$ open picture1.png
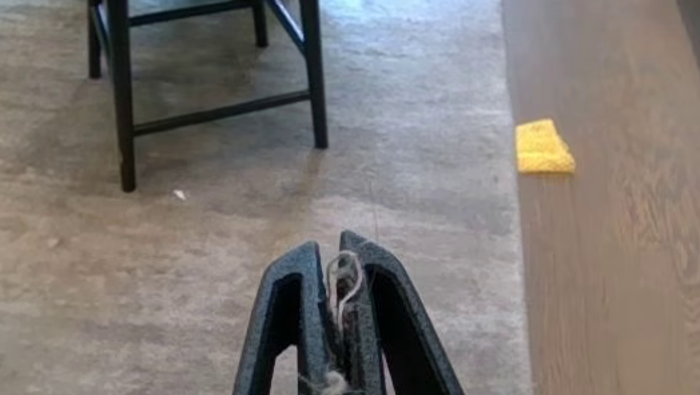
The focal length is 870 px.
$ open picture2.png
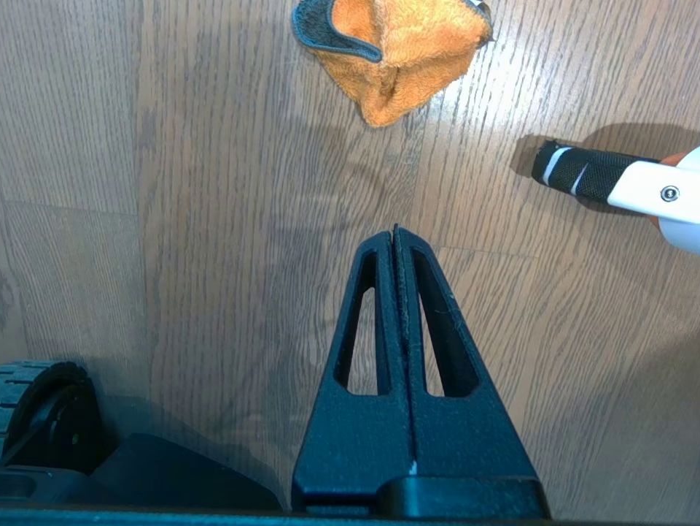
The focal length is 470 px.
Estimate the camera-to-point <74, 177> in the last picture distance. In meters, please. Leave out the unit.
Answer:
0.43
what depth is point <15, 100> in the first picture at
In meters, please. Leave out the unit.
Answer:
1.86
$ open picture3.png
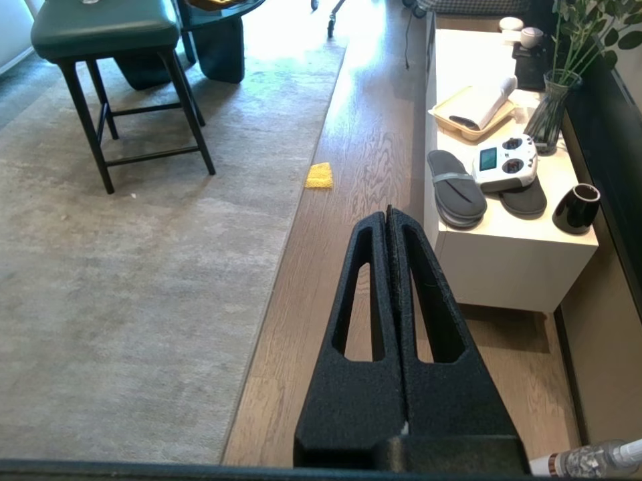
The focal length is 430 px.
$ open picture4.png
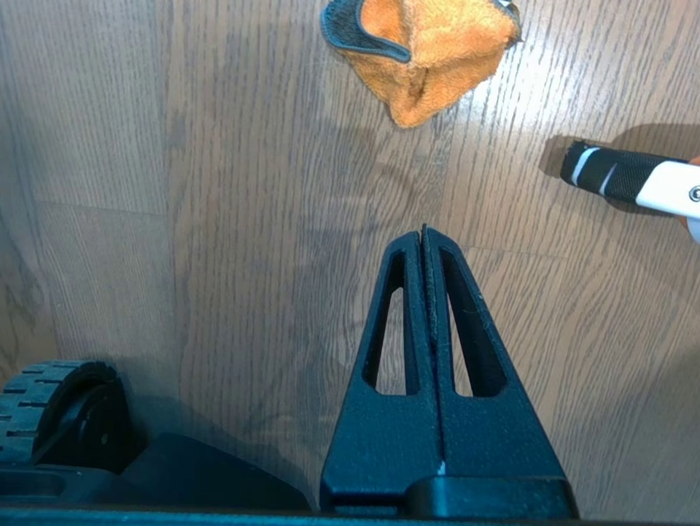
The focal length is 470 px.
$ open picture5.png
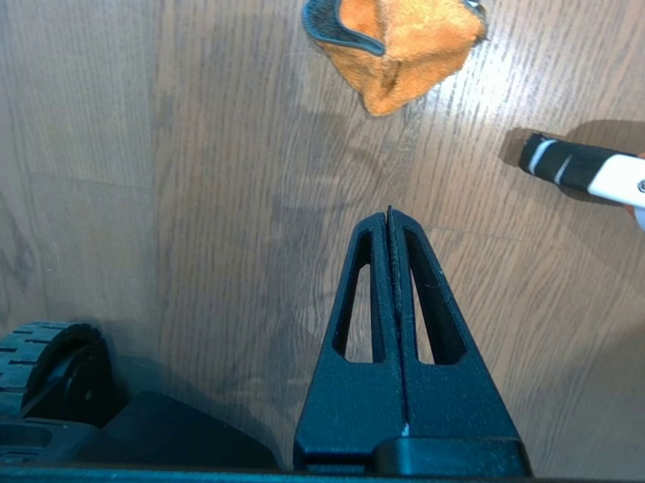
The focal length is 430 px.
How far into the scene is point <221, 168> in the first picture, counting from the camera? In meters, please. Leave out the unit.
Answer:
1.74
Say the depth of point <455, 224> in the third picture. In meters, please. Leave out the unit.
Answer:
1.03
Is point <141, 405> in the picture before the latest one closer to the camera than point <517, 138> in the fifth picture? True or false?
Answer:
False.
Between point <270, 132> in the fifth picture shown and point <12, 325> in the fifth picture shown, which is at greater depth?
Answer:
point <12, 325> in the fifth picture shown
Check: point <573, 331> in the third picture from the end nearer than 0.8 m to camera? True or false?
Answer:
False.
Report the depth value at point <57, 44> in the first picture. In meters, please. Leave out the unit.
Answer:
2.01
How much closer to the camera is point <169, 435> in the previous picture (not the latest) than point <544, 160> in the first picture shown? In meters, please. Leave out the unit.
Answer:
1.29
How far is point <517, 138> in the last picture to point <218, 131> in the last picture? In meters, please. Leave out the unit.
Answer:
0.28
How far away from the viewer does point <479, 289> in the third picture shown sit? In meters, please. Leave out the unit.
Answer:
1.19
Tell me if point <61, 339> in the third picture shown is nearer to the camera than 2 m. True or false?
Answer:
True.
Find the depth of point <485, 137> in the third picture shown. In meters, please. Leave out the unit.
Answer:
1.26
